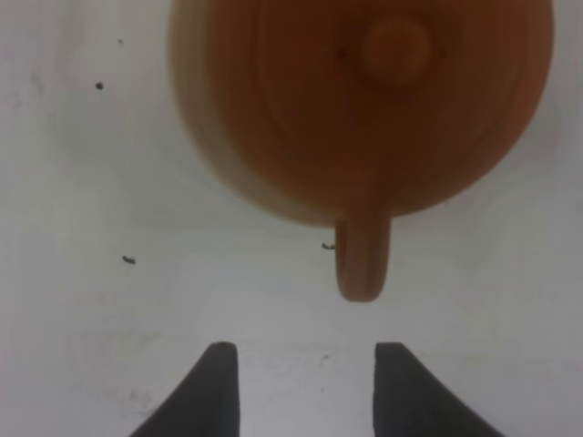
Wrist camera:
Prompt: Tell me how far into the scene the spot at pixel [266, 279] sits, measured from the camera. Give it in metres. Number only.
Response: 0.194

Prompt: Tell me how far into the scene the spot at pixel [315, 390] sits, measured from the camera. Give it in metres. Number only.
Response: 0.208

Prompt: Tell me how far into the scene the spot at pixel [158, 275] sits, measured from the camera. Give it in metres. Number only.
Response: 0.190

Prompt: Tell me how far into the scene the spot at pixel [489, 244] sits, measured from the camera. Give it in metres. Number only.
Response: 0.199

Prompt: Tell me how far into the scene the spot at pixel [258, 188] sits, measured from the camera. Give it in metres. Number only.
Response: 0.178

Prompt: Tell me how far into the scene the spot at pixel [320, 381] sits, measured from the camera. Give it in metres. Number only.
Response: 0.207

